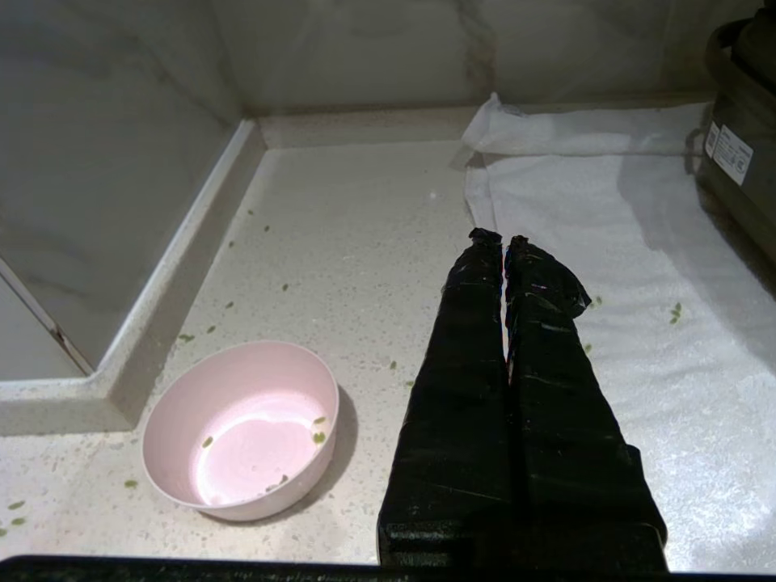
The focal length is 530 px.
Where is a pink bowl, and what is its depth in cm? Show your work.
Position in the image: (240, 425)
Edges: (228, 519), (251, 343)
Apparent size = √((251 − 228)² + (519 − 343)²) = 177 px
Physical size ≈ 11.7 cm
Distance = focal length × physical size ÷ apparent size = 530 × 11.7 ÷ 177 = 35.0 cm
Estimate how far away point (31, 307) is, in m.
0.31
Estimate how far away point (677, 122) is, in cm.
60.2
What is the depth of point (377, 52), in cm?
61.3
